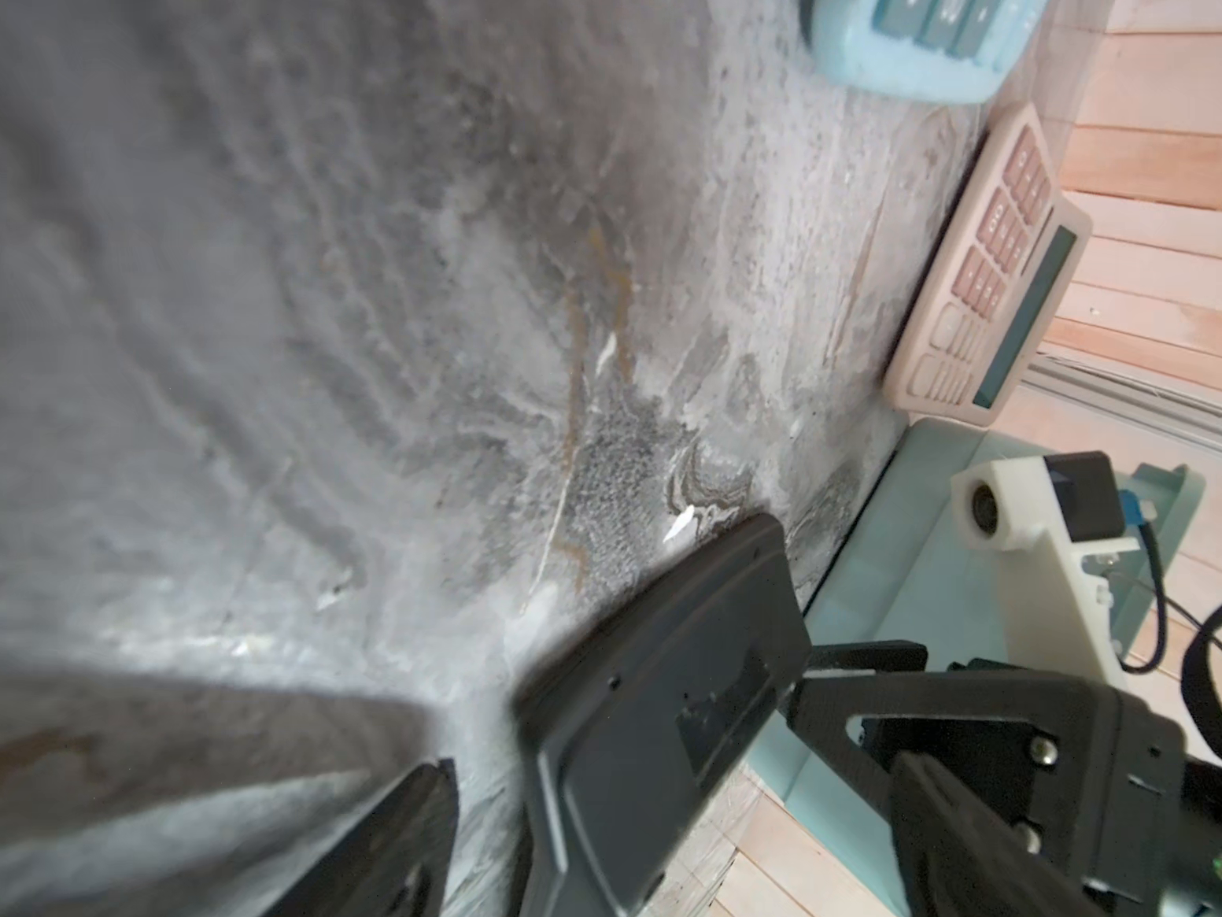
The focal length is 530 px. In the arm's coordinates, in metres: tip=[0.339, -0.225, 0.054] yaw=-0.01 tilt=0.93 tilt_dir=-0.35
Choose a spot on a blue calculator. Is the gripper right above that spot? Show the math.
Blue calculator: pixel (935, 49)
Where the gripper would land: (534, 654)
Offset right in the image ≈ 0.115 m
Offset up in the image ≈ 0.088 m
Image right, in the arm's axes = (cos(yaw), sin(yaw)) = (cos(-0.01), sin(-0.01)) = (1.000, -0.010)
Image up, in the arm's axes = (-sin(yaw), cos(yaw)) = (0.010, 1.000)
Move = offset right × image right + offset up × image up = 0.115 × (1.000, -0.010) + 0.088 × (0.010, 1.000) = (0.116, 0.087) m
Target = tip + move = (0.339, -0.225) + (0.116, 0.087) = (0.455, -0.138) m
Distance to move = √(0.116² + 0.087²) = 0.145 m
Lined up (within 0.02 m)? 0.145 ≥ 0.02, so no
